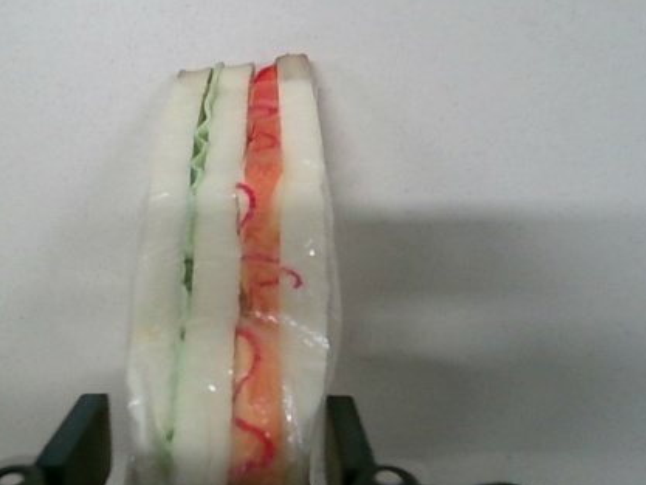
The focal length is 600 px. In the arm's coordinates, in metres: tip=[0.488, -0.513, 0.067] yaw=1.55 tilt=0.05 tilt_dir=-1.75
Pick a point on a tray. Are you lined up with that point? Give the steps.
Tray: at (524, 25)
Spot straight below the gripper: (219, 420)
Offset right in the image ≈ 0.098 m
Offset up in the image ≈ 0.112 m
Image right, in the arm's axes = (cos(yaw), sin(yaw)) = (cos(1.55), sin(1.55)) = (0.021, 1.000)
Image up, in the arm's axes = (-sin(yaw), cos(yaw)) = (-1.000, 0.021)
Move = offset right × image right + offset up × image up = 0.098 × (0.021, 1.000) + 0.112 × (-1.000, 0.021) = (-0.110, 0.100) m
New position = tip + move = (0.488, -0.513) + (-0.110, 0.100) = (0.378, -0.413) m
Distance to move = √((-0.110)² + 0.100²) = 0.149 m
Lined up (within 0.02 m)? 0.149 ≥ 0.02, so no
